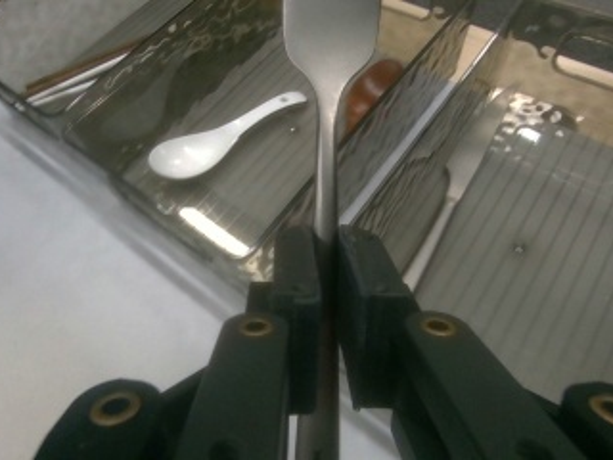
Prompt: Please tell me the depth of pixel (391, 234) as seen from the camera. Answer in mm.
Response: The camera is 281 millimeters from pixel (391, 234).

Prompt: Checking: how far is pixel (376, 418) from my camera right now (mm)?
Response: Pixel (376, 418) sits about 230 millimeters away.

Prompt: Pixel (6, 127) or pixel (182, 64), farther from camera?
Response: Farther: pixel (6, 127)

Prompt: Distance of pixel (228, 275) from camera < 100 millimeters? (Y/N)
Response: N

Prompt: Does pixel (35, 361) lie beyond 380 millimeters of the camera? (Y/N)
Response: N

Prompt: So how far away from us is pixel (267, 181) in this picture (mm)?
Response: About 309 millimeters from the camera.

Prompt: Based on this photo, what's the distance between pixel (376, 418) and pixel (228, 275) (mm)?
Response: It's about 115 millimeters.

